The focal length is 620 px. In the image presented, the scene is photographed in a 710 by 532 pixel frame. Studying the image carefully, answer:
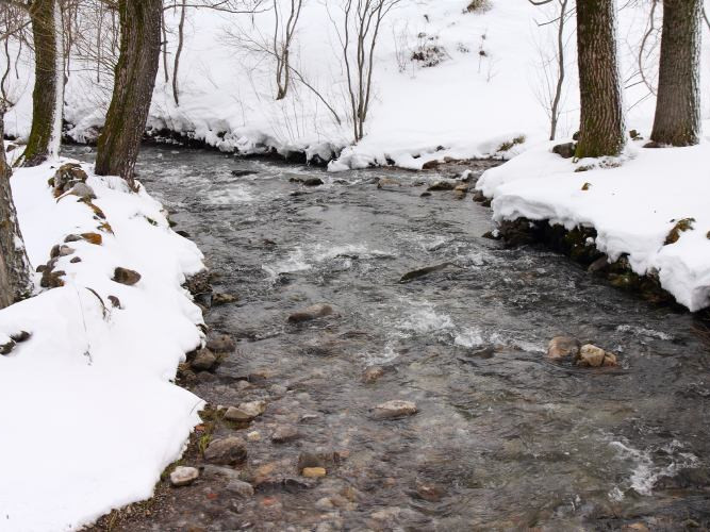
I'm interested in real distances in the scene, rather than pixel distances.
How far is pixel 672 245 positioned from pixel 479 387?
315 centimetres

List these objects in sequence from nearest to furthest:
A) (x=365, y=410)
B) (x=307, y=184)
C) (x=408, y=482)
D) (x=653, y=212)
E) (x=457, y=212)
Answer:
(x=408, y=482) → (x=365, y=410) → (x=653, y=212) → (x=457, y=212) → (x=307, y=184)

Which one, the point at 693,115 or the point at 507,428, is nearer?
the point at 507,428

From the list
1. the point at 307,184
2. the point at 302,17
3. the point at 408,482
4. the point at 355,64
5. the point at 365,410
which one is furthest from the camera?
the point at 302,17

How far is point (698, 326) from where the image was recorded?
6.22 meters

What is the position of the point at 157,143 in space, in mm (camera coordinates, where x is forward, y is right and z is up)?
(20687, -6599, 4100)

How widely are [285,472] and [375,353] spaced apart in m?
2.05

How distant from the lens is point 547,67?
68.0ft

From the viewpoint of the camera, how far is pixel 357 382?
559 cm

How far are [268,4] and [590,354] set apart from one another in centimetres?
2660

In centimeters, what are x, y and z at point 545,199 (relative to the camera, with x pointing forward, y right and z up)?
(901, 280, 98)

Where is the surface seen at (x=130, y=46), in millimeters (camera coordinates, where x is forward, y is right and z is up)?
(9124, -3299, 3231)

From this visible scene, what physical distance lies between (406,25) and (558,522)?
22686 mm

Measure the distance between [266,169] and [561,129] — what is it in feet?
26.0

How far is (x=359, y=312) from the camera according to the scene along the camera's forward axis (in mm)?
7133

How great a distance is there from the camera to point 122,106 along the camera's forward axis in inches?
370

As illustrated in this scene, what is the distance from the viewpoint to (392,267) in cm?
860

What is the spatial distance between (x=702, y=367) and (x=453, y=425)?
8.07 feet

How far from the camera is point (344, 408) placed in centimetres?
517

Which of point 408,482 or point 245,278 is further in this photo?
point 245,278

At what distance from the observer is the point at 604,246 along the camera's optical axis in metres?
7.84

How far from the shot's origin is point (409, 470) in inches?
170

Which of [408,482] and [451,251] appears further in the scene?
[451,251]
